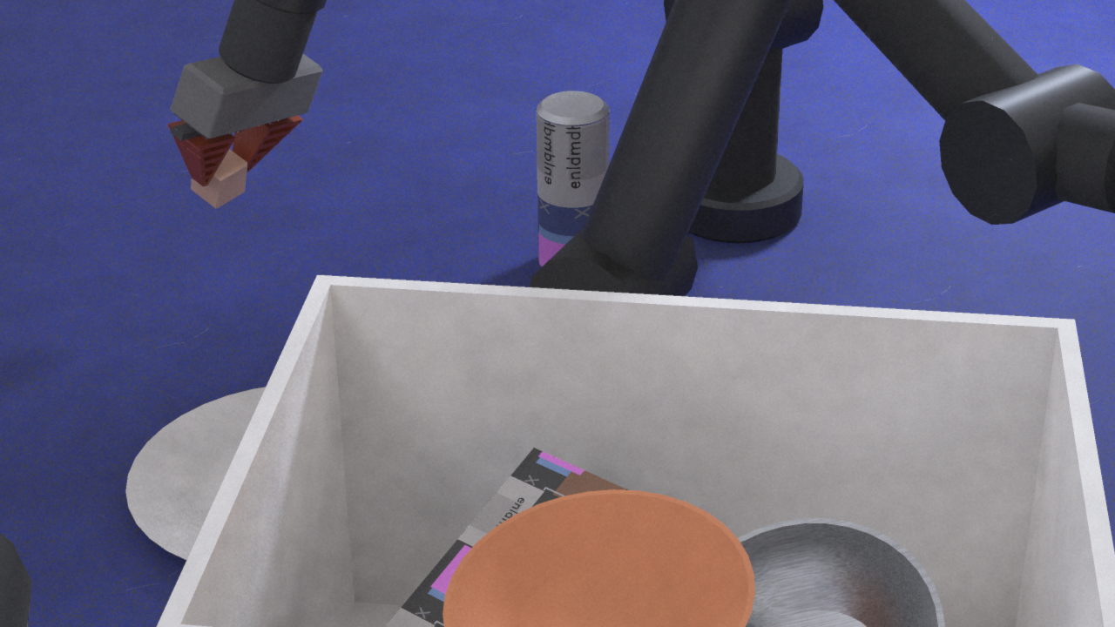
### How far into the scene is the block @ (224, 181), counting from the camera? Round it.
Around 5 ft.

### Is the can @ (569, 165) nearer than 10 ft to the camera or not?
Yes.

### Depth to the spot at (382, 596), please. Round it.
Around 4 ft.

